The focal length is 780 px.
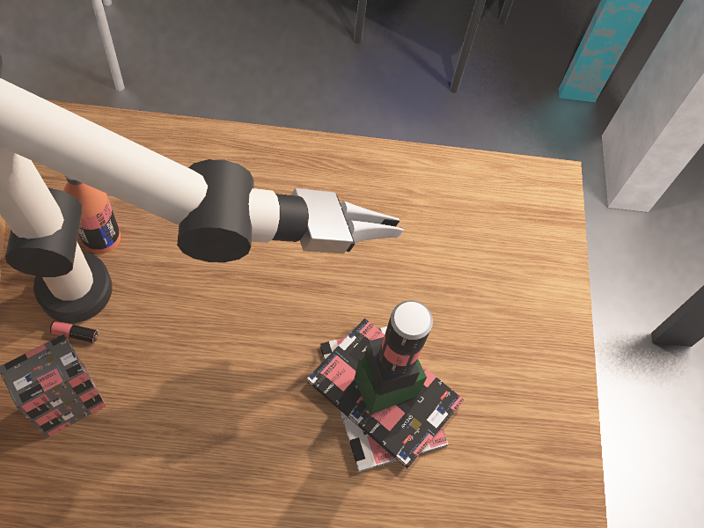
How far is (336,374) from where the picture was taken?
1.211 metres

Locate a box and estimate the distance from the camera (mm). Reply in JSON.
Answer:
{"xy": [52, 386], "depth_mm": 1031}

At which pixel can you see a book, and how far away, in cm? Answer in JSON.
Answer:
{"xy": [394, 421], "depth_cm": 118.3}

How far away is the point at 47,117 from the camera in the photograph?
840 mm

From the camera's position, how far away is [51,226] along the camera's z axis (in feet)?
3.425

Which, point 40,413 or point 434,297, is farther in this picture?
point 434,297

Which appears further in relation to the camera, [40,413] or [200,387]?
[200,387]

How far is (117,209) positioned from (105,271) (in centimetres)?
14.3

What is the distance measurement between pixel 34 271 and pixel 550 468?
32.22 inches

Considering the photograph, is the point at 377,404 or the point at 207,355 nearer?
the point at 377,404

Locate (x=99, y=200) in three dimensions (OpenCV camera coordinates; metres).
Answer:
(-0.385, -0.097, 1.185)

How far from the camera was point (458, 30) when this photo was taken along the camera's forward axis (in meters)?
2.754

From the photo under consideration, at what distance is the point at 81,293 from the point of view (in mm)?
1212

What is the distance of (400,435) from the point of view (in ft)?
3.853

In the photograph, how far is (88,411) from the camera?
1.158m

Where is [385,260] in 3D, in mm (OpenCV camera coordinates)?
(57, -5, 1337)

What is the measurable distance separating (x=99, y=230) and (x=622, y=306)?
161.1 centimetres

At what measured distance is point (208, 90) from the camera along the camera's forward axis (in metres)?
2.536

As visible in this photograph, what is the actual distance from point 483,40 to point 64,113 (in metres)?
2.132

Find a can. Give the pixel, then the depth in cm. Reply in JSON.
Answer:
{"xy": [405, 336], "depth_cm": 95.2}

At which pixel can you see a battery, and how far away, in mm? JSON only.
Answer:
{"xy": [74, 332], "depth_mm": 1209}
